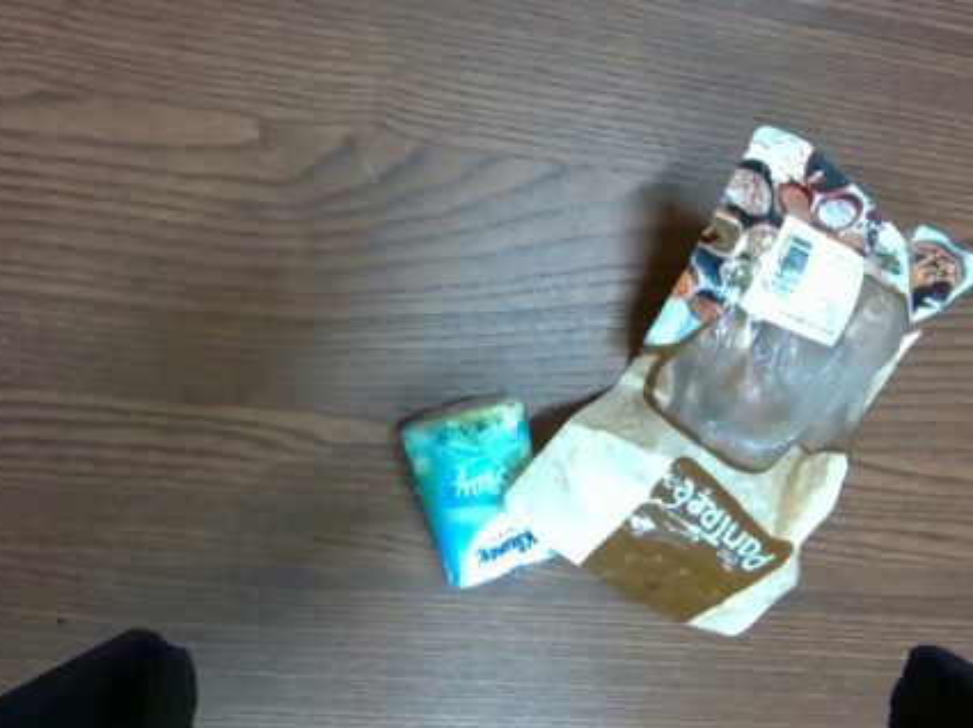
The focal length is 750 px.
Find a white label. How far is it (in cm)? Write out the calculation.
Location: (800, 296)
Opposite edges: (785, 326), (829, 238)
Size in the image = √((829 - 785)² + (326 - 238)²) = 98 px
True size ≈ 3.8 cm
Depth = focal length × true size / size in the image = 750 × 3.8 / 98 = 29.1 cm
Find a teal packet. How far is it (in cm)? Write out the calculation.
Location: (465, 438)
Opposite edges: (455, 403), (510, 568)
Size in the image = √((510 - 455)² + (568 - 403)²) = 174 px
True size ≈ 7.5 cm
Depth = focal length × true size / size in the image = 750 × 7.5 / 174 = 32.3 cm
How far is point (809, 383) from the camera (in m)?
0.318
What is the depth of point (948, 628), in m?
0.396
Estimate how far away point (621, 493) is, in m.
0.304
